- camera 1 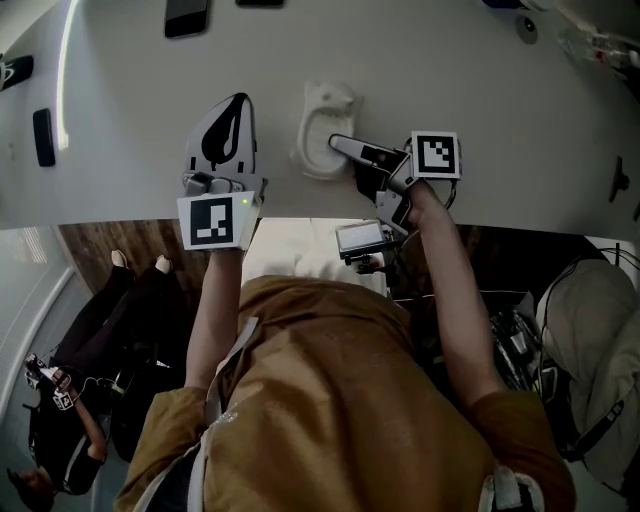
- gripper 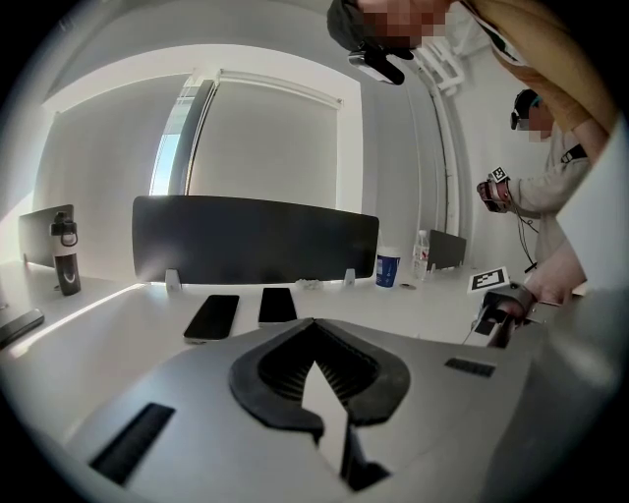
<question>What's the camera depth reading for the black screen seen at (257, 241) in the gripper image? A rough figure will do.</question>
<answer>38cm</answer>
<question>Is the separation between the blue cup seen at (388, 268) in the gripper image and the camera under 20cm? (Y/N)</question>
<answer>N</answer>
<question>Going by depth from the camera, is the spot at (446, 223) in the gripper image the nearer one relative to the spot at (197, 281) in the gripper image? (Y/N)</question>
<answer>N</answer>
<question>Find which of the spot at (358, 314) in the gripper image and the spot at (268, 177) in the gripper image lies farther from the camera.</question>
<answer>the spot at (268, 177) in the gripper image</answer>
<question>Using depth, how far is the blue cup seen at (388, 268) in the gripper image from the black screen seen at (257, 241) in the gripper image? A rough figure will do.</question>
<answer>42cm</answer>
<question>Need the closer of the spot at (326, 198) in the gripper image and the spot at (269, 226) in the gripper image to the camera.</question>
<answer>the spot at (269, 226) in the gripper image</answer>
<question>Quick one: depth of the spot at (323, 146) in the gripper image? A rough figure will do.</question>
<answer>69cm</answer>
